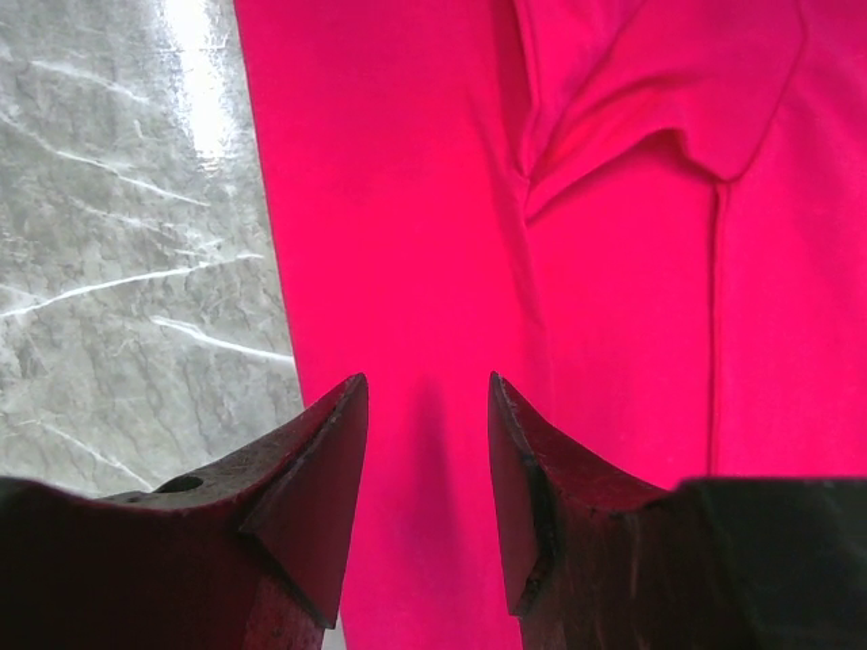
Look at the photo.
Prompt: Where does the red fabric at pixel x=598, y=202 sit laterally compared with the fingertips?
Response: right by 0.066 m

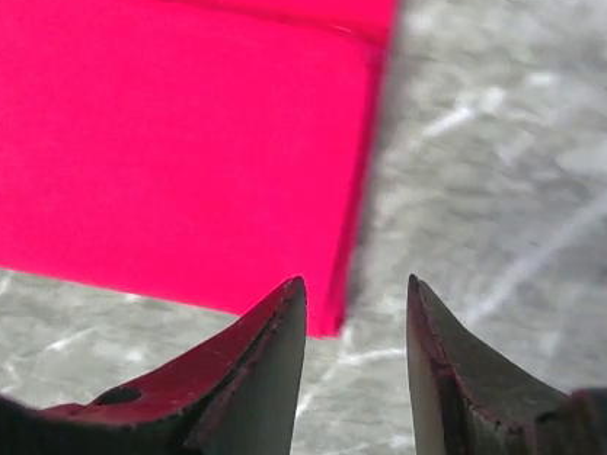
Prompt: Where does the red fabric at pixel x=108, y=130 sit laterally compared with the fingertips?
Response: left by 0.080 m

